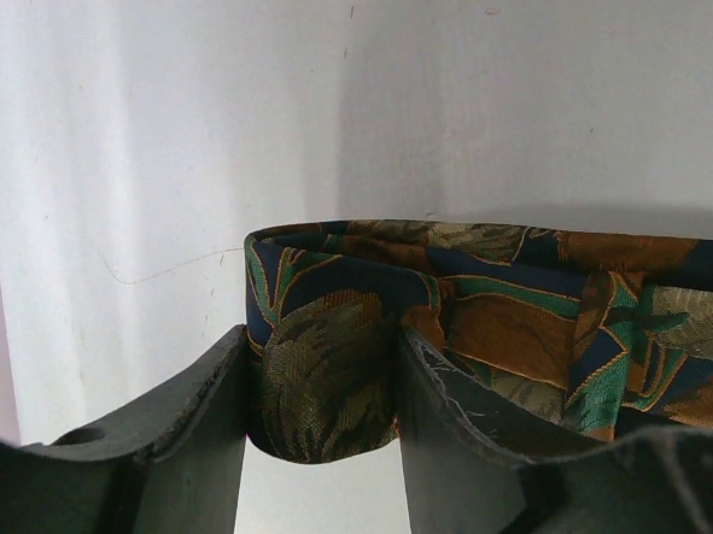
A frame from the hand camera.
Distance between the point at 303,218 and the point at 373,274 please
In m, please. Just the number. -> 0.099
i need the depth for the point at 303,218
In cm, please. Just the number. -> 22.0
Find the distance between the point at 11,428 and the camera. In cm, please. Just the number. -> 51.7
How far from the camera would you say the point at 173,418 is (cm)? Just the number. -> 7.9
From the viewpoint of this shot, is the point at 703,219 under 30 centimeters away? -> Yes.
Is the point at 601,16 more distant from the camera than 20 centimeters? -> No.
